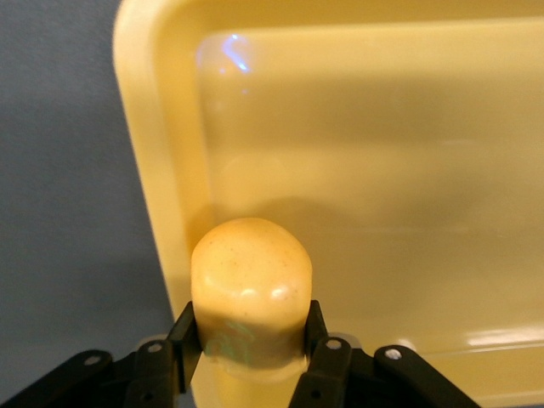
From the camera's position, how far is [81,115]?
5.91 inches

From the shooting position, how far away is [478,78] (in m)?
0.154

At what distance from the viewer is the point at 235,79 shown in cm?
14.7

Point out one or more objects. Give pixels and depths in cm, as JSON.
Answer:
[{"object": "potato", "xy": [251, 290], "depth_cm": 12.3}]

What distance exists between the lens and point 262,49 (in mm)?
142

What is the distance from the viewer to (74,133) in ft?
0.503

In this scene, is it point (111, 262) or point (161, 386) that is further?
point (111, 262)

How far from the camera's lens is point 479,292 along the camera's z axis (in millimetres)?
214

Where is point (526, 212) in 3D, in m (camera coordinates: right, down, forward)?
(0.146, 0.003, 0.189)

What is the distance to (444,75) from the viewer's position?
0.152 meters

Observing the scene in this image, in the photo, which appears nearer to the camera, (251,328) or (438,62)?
(251,328)

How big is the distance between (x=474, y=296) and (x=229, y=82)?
202 millimetres

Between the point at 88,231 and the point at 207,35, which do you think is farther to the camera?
the point at 88,231

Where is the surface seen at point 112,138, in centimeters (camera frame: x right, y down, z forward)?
(-7.7, -3.3, 15.6)

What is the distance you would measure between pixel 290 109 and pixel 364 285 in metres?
0.116

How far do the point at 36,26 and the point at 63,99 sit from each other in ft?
0.094

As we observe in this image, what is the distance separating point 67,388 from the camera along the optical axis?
93 millimetres

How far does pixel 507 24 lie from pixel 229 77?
0.126 m
